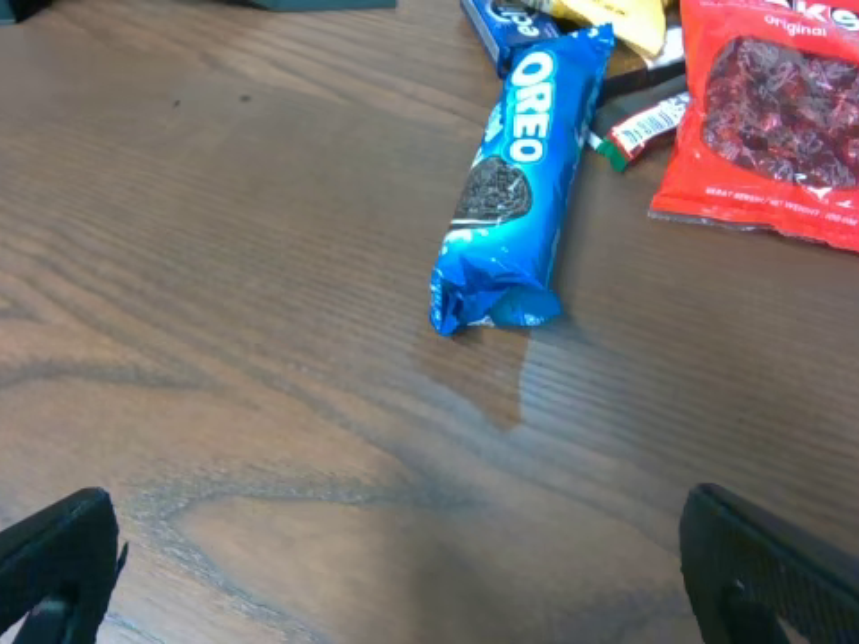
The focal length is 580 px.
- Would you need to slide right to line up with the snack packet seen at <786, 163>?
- Yes
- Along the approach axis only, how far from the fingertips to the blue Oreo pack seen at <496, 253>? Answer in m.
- 0.123 metres
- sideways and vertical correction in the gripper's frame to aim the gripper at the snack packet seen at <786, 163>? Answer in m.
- Right: 0.170 metres / up: 0.029 metres
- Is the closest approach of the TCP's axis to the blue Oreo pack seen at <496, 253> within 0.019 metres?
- No
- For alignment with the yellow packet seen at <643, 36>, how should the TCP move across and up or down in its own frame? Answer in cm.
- Right: 12.8 centimetres / up: 8.1 centimetres
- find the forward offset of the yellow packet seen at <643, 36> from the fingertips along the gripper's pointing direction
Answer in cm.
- 25.9 centimetres
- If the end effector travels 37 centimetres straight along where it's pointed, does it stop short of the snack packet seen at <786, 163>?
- No
